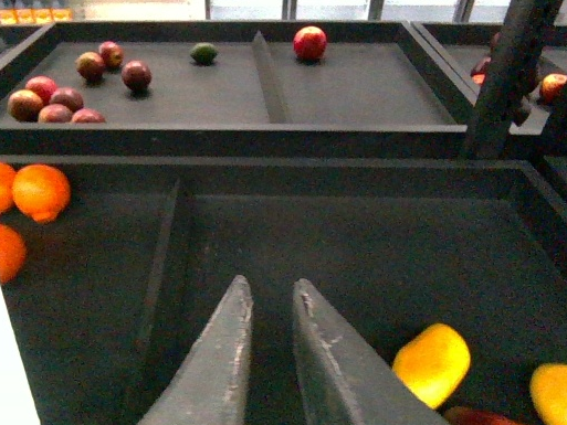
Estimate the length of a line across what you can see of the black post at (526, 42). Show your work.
True size ≈ 5.8 cm
Endpoints: (501, 33), (541, 48)
Size in the image = sqrt((541 - 501)^2 + (48 - 33)^2) = 43 px
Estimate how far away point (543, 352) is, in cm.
55.2
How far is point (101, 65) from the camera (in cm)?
124.5
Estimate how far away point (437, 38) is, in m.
1.413
